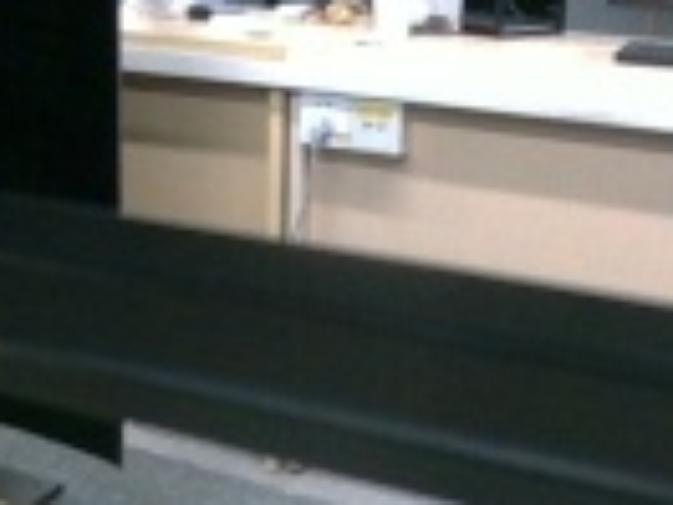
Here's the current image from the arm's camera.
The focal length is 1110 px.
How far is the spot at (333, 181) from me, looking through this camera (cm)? Approx. 176.0 centimetres.
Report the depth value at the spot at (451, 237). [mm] Approx. 1674 millimetres.
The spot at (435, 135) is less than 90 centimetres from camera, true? No.
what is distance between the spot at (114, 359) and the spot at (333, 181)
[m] Approx. 1.462 metres.
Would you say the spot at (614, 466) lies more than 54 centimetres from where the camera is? No.
